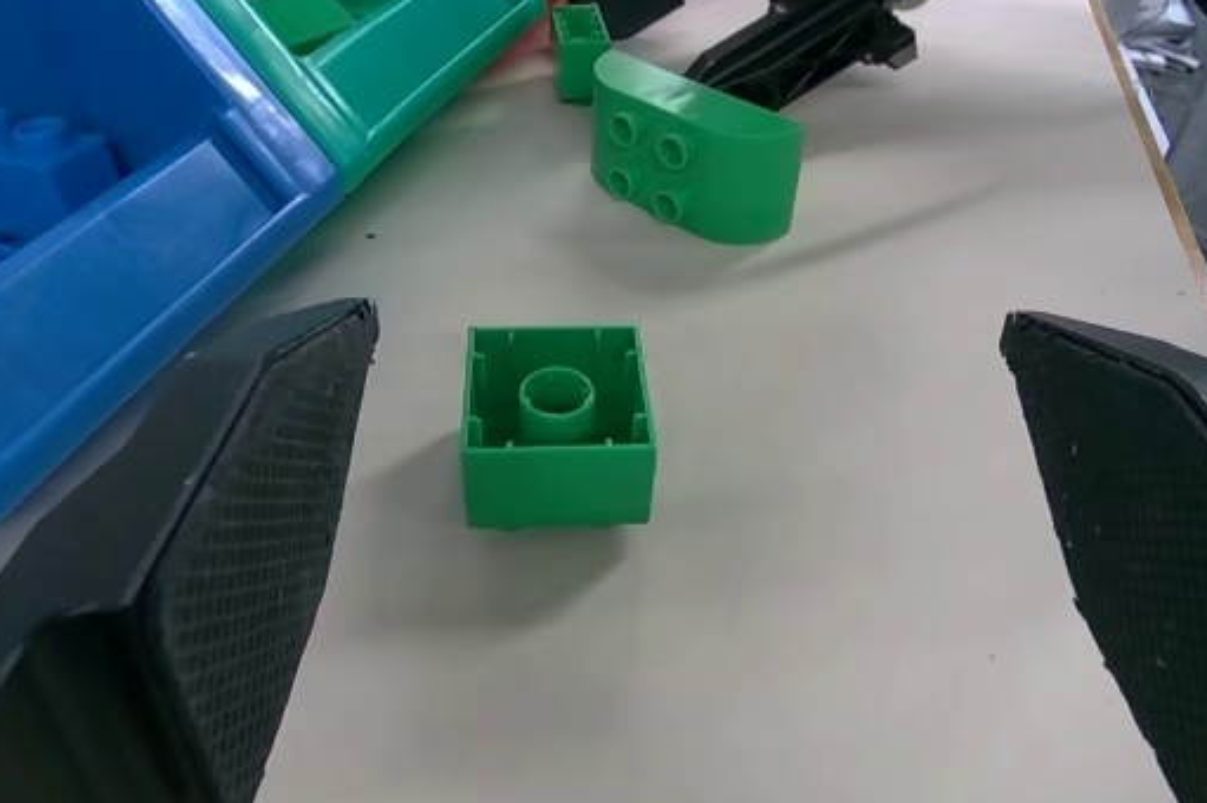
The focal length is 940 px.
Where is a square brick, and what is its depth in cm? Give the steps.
Position in the image: (560, 426)
Edges: (556, 329), (560, 525)
Apparent size = sqrt((560 - 556)^2 + (525 - 329)^2) = 196 px
Real size: about 3.5 cm
Depth = focal length * real size / apparent size = 940 * 3.5 / 196 = 16.8 cm
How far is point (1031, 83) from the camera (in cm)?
31.8
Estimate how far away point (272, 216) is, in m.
0.180
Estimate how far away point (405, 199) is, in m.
0.249
